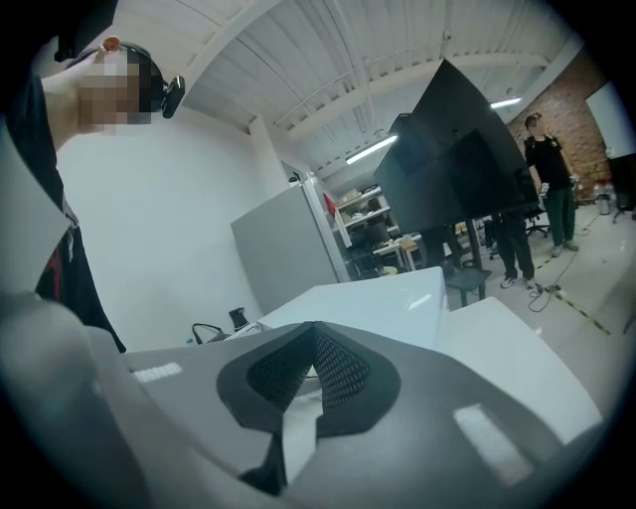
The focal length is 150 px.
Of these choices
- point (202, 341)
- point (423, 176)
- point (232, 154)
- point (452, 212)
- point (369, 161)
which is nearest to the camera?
point (202, 341)

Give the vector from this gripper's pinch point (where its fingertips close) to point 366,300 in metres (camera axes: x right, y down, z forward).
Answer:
(0.115, 0.060, 0.209)

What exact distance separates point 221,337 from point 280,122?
2.551 metres

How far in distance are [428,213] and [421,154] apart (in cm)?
42.9

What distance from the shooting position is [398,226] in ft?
4.815

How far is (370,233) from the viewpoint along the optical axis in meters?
2.958

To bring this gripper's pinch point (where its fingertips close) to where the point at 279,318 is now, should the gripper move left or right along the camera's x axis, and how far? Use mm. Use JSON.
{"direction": "left", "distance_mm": 99}

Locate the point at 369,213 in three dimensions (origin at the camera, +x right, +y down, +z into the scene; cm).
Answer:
(117.2, -82.5, 325.3)

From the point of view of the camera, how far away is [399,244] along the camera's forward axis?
2.419 m

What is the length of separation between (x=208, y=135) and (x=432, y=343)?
73.37 inches

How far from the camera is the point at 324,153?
2.978 metres

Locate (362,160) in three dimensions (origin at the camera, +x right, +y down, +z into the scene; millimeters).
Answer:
(1134, -2251, 3398)

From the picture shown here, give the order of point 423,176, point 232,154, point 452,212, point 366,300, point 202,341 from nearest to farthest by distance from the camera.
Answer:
point 366,300, point 202,341, point 452,212, point 423,176, point 232,154

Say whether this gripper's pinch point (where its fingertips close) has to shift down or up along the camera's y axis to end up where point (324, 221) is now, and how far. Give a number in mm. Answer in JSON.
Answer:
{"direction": "up", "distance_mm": 186}

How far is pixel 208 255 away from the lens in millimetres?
809

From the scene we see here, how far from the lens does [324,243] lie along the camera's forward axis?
0.722 metres

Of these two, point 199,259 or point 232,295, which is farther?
point 232,295

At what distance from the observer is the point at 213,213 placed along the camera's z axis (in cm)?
92.1

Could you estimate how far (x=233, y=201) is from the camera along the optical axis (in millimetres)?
1105

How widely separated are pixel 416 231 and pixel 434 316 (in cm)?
128.9

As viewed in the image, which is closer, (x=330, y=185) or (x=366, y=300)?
(x=366, y=300)

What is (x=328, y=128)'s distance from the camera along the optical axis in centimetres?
223.1

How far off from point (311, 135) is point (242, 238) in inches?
95.85

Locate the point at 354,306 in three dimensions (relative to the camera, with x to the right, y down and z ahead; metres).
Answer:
(0.080, 0.124, 0.311)

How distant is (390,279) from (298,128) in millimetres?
2533

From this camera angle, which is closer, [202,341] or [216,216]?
[202,341]

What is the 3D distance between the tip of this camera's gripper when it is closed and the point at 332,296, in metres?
0.337
